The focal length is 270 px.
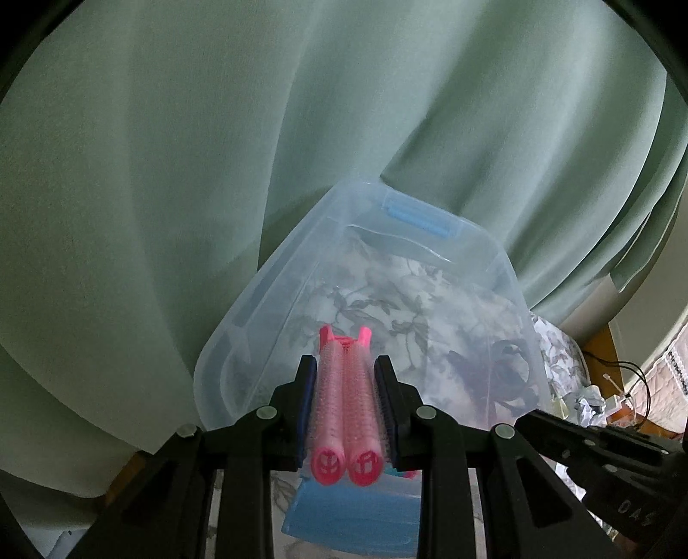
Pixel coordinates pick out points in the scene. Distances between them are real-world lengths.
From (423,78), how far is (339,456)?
39.6cm

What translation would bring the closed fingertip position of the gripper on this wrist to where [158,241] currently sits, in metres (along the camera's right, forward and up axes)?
(-0.129, 0.020, 0.073)

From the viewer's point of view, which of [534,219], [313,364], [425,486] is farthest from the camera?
[534,219]

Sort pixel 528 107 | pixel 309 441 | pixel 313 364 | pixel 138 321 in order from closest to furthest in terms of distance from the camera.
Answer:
pixel 309 441, pixel 313 364, pixel 138 321, pixel 528 107

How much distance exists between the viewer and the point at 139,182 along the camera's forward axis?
0.365 feet

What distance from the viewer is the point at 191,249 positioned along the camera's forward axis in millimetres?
191

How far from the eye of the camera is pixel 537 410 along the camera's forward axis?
0.339ft

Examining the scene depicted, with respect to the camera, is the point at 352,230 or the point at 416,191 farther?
the point at 416,191

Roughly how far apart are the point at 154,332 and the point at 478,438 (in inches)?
8.03

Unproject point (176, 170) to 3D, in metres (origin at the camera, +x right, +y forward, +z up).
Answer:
(-0.110, 0.136, 0.083)

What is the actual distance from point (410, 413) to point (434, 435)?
1.4cm

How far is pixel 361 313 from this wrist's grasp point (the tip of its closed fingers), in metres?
0.23

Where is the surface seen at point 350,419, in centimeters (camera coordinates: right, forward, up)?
(0.3, 8.2, -4.2)

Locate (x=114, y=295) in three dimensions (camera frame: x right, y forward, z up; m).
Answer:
(-0.126, 0.106, 0.000)

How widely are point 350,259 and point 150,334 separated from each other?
0.33 meters

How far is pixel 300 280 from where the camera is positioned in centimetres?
20.9

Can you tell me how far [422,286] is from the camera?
440mm

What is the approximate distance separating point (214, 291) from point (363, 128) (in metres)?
0.26

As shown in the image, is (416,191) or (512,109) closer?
(512,109)

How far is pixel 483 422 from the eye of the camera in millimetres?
279

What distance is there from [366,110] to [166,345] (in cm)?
32.6

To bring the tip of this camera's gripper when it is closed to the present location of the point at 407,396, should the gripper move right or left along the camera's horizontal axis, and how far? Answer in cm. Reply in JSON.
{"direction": "right", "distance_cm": 2.3}

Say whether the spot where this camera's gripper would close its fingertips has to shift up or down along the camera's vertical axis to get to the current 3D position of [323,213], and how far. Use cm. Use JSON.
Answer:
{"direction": "up", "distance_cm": 10.6}

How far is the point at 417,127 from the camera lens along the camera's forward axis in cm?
32.6

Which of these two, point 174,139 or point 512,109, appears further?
point 512,109

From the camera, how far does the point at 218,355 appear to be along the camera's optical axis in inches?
4.18

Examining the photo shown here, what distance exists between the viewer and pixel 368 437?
7.2cm
